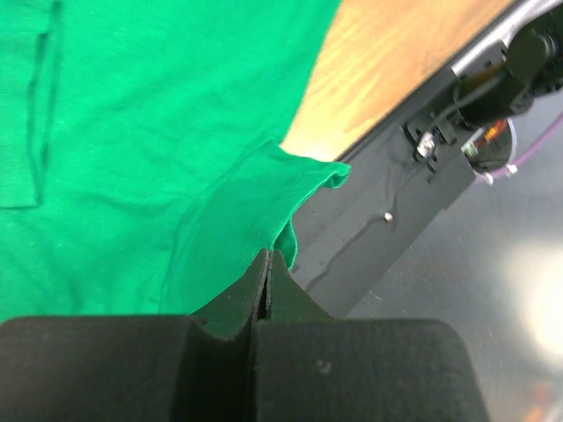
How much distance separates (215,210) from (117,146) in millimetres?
95

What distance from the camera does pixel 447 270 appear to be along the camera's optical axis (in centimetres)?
41.6

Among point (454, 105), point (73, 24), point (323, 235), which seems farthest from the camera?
point (454, 105)

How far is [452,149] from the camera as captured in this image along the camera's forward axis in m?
0.412

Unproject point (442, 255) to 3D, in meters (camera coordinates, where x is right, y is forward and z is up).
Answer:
(0.191, 0.413, -0.048)

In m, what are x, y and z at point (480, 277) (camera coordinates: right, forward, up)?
(0.252, 0.438, -0.080)

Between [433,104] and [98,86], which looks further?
[433,104]

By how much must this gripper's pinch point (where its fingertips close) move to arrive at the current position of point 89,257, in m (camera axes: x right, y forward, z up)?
(-0.149, 0.124, -0.015)

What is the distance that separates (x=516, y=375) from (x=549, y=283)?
5.45 inches

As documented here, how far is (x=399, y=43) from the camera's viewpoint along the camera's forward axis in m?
0.390

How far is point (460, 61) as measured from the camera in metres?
0.423

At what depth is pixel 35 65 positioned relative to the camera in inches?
10.21

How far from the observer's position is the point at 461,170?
1.384 feet

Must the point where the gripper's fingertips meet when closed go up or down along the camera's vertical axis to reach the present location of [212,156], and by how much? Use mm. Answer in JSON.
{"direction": "up", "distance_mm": 71}

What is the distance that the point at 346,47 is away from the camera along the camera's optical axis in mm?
364

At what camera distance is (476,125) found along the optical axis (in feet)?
1.325

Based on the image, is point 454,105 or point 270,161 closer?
point 270,161

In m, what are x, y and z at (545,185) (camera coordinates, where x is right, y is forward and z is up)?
(0.373, 0.484, 0.043)

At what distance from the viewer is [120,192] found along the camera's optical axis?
28.3cm

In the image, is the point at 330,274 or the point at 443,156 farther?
the point at 443,156

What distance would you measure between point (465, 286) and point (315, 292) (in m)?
0.211

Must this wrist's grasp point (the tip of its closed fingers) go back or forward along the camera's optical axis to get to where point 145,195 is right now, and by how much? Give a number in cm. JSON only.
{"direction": "forward", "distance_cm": 14.1}

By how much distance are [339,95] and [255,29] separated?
106mm

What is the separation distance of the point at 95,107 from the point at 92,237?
0.105 m

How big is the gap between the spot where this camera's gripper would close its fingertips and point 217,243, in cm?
13.0

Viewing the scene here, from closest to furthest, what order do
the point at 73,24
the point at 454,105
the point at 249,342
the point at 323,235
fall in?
the point at 249,342 → the point at 73,24 → the point at 323,235 → the point at 454,105

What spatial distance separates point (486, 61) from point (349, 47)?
19.9cm
